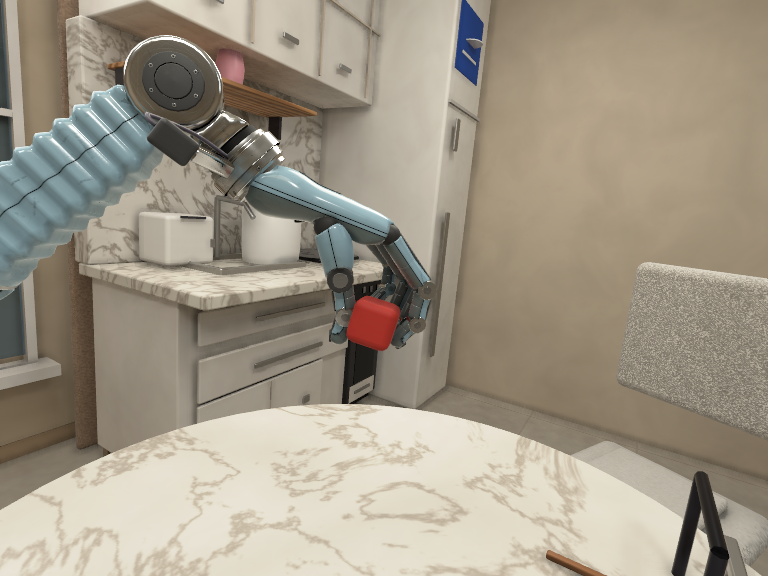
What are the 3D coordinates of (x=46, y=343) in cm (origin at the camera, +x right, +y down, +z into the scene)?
(-153.3, 25.2, 195.1)

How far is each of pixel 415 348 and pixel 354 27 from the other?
1.871 metres

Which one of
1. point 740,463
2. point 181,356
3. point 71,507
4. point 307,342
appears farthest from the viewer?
point 740,463

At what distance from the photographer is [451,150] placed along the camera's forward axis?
2541mm

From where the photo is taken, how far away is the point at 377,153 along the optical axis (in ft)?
8.687

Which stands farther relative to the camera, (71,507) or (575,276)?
(575,276)

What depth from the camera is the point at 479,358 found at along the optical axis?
3.031 meters

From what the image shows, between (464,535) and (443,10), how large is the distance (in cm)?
254.6

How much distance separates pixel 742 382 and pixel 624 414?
1.604 metres

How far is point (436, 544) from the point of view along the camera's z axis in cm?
60.9

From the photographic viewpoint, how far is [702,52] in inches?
87.51

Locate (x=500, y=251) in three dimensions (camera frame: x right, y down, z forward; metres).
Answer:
(0.779, -0.244, 2.873)

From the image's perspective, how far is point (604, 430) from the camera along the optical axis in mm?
2661

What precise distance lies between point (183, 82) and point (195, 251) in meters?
1.774

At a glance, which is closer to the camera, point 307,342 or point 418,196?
point 307,342

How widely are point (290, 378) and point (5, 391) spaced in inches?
47.20

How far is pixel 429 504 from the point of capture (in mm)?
692

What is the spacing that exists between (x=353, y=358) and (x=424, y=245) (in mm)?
794

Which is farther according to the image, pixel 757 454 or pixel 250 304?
pixel 757 454

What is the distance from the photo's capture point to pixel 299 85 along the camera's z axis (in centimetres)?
231.9

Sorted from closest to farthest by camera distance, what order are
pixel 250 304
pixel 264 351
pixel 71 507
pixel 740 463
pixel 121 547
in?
pixel 121 547 < pixel 71 507 < pixel 250 304 < pixel 264 351 < pixel 740 463

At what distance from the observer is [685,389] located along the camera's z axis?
126.5 cm

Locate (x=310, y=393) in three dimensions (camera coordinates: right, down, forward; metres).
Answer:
(-0.386, 0.554, 2.255)
